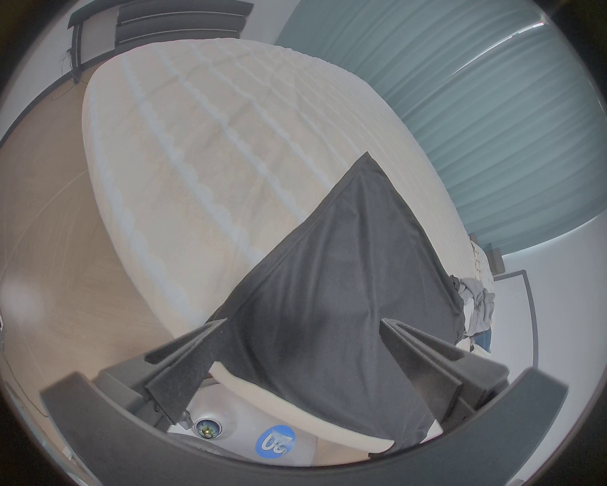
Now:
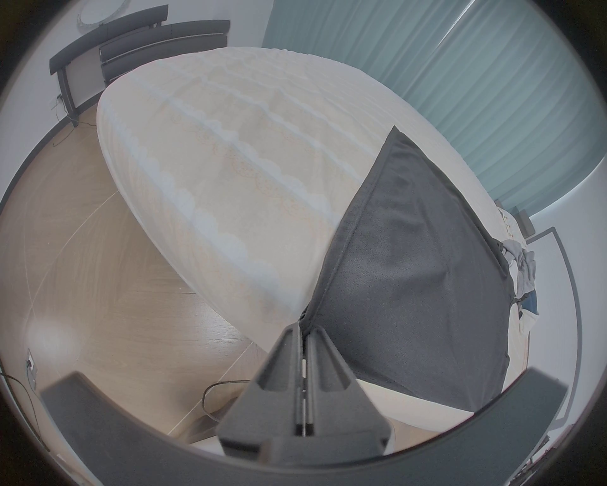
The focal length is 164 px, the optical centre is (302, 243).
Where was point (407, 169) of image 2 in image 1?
[362, 201]
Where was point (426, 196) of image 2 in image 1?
[373, 233]
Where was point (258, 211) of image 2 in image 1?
[181, 238]
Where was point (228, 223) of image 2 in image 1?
[155, 246]
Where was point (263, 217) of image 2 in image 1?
[184, 245]
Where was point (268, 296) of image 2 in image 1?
[178, 311]
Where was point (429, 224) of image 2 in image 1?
[364, 263]
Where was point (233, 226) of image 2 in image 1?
[159, 249]
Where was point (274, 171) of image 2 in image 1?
[206, 198]
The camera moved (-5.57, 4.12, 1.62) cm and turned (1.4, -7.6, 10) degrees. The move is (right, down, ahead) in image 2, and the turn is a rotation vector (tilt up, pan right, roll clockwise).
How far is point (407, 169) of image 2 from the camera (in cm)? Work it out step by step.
In image 1: (362, 201)
Lens distortion: too large to triangulate
Depth ≈ 23.2 cm
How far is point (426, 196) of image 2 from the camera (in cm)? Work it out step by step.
In image 1: (373, 233)
Lens distortion: too large to triangulate
Depth ≈ 21.6 cm
